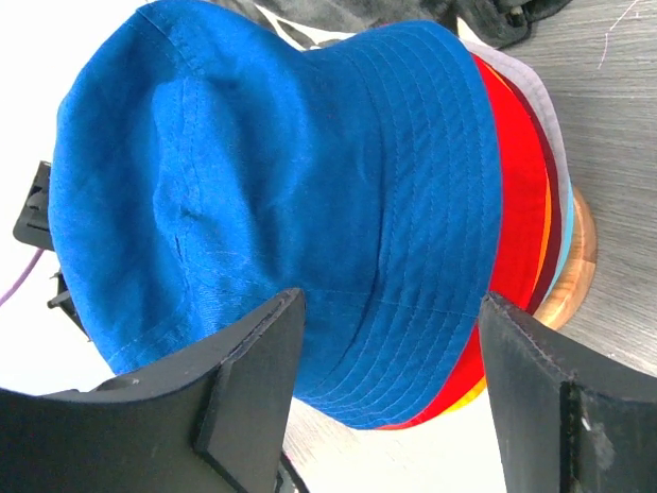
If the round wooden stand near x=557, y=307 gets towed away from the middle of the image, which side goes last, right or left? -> left
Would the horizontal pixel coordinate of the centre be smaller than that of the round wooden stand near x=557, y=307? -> yes
